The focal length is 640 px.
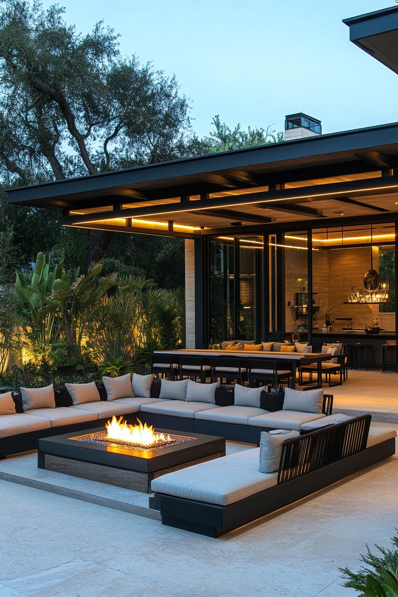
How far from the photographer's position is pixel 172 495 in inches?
218

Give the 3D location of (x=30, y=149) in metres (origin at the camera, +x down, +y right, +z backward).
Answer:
(-4.96, -5.61, -21.19)

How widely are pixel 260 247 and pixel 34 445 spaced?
9.16 m

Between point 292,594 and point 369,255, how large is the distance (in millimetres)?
15620

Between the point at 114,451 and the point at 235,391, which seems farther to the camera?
the point at 235,391

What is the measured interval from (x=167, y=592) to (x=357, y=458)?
3.52m

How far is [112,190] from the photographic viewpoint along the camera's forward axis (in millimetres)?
10969

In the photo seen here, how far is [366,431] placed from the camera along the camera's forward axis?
7344 mm

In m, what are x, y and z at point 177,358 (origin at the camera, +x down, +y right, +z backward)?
(1.21, -0.42, -12.79)

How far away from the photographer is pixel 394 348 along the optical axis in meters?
15.5

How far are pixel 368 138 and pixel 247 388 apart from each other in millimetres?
3780

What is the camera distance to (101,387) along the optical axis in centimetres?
1014

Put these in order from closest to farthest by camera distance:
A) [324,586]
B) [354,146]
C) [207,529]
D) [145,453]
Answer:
[324,586] → [207,529] → [145,453] → [354,146]

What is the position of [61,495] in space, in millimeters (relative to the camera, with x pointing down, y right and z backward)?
(2053, -1431, -6645)

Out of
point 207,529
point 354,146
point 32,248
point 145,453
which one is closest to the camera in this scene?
point 207,529

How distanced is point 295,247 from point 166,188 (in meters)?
5.26

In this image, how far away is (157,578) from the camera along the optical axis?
4.46 m

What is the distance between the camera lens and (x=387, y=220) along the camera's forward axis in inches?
557

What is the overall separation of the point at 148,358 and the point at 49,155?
9653 mm

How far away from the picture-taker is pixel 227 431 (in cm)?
856

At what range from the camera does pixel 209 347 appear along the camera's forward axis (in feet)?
54.9

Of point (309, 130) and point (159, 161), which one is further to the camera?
point (159, 161)

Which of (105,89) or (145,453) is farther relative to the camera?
(105,89)
